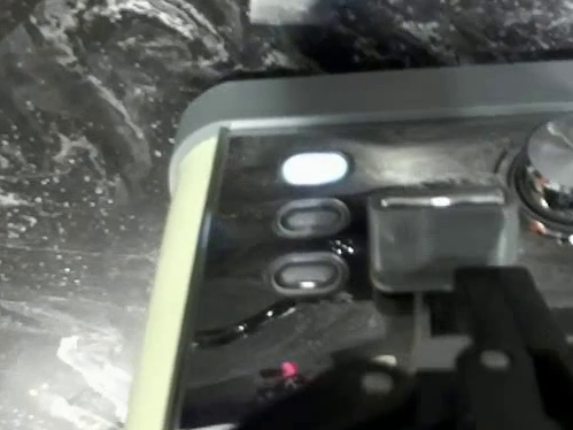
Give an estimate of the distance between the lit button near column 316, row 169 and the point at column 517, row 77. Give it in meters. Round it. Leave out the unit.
0.06
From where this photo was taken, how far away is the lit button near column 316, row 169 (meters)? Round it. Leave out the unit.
0.21
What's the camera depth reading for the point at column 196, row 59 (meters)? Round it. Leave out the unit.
0.25
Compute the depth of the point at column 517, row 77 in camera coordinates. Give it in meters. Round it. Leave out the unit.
0.22
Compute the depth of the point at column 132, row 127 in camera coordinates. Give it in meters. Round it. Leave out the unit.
0.27
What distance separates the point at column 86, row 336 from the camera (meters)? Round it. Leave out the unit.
0.35
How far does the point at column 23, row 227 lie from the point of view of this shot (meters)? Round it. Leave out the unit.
0.31
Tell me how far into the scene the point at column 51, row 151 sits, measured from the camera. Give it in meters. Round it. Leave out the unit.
0.28
